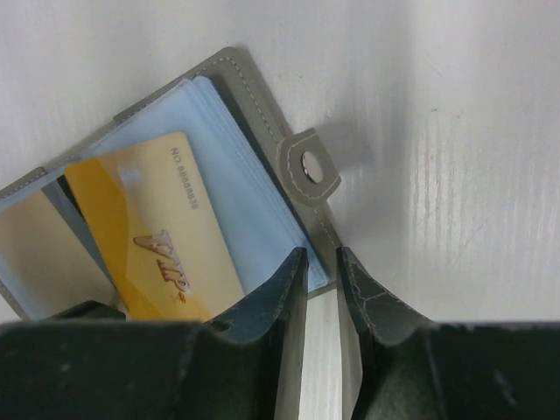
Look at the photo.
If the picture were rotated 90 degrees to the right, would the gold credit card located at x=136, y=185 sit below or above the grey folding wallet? below
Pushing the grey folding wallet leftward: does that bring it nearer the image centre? no
